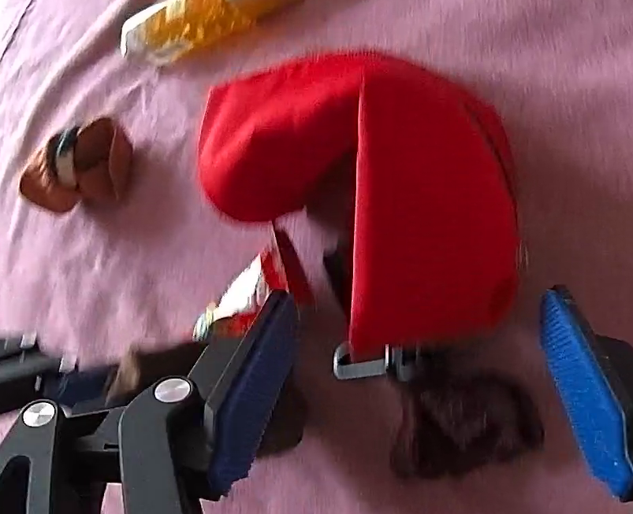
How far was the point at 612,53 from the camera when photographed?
5.94 inches

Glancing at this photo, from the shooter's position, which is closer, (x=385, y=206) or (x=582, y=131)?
(x=385, y=206)

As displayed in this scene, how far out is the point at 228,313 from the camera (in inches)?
8.34

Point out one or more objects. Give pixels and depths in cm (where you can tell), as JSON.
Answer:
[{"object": "wrapper", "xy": [255, 287]}, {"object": "dark maroon sock", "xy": [460, 421], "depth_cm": 16.3}, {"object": "black clip", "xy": [351, 369], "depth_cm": 18.6}]

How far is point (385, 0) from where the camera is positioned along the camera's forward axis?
20.5 cm

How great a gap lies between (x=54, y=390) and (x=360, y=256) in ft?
0.457

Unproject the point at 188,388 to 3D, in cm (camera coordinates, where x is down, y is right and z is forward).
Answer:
(2.5, -2.5, 8.8)

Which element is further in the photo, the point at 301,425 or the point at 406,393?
the point at 301,425

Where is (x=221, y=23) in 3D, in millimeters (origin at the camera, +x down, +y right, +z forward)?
(-126, -58, 244)

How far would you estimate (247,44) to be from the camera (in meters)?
0.247

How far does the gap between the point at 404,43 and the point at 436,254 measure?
0.407 ft

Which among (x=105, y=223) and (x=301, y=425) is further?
(x=105, y=223)

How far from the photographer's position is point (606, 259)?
0.153 meters

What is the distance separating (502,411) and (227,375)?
0.110 metres

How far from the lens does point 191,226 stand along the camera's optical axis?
255mm

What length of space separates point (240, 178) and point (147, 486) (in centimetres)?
11.0

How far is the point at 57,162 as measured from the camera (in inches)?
10.30

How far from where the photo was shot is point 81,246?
304 millimetres
